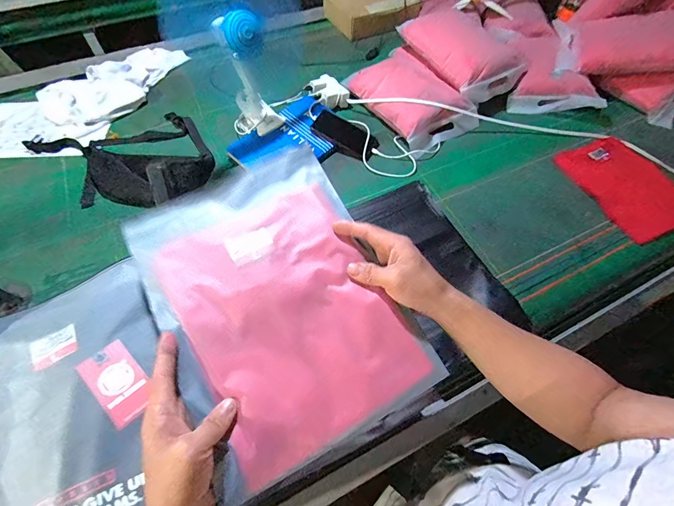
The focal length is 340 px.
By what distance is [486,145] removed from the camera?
91.7 cm

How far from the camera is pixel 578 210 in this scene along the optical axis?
77.2 centimetres

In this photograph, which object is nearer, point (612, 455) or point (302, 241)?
point (612, 455)

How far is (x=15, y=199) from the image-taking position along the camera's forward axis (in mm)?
774

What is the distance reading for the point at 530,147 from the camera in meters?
0.935

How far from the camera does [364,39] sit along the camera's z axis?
1.106 meters

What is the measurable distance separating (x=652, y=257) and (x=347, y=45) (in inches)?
39.71

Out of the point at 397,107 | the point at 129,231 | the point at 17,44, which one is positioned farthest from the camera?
the point at 17,44

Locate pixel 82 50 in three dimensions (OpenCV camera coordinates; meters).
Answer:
(-1.029, -0.818, 1.391)

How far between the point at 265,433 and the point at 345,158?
2.181 feet

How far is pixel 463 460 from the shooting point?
56.4cm

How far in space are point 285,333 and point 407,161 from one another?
2.012ft

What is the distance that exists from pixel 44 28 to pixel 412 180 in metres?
1.523

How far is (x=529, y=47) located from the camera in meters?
1.005

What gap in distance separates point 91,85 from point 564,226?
4.026 feet

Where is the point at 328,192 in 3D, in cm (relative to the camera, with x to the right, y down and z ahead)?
(-1.1, -8.0, 45.3)

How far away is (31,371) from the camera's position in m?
0.383

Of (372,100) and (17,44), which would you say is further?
(17,44)

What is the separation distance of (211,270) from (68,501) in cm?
25.3

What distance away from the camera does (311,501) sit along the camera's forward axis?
490 mm

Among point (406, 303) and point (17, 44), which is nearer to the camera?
point (406, 303)

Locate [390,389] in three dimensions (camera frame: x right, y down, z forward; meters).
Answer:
(0.058, 0.149, 0.377)

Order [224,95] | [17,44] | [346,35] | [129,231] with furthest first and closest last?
[17,44] > [346,35] > [224,95] > [129,231]
